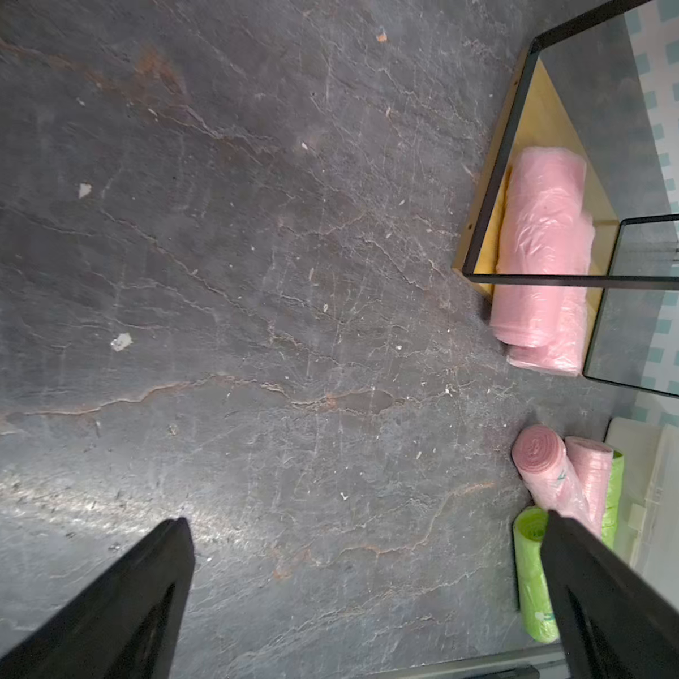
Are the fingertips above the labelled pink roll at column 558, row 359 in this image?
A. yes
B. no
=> B.
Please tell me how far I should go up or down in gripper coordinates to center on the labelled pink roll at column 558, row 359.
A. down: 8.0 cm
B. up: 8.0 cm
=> A.
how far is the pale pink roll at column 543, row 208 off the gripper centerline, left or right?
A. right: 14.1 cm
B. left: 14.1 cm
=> A.
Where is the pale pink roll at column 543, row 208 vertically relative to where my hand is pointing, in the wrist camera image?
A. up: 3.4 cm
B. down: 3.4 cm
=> A.
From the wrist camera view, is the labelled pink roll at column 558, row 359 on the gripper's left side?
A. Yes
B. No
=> B.
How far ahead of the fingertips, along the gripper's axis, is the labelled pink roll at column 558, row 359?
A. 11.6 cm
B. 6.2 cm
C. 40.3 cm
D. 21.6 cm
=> D.
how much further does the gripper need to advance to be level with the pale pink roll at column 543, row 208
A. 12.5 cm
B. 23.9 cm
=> B.
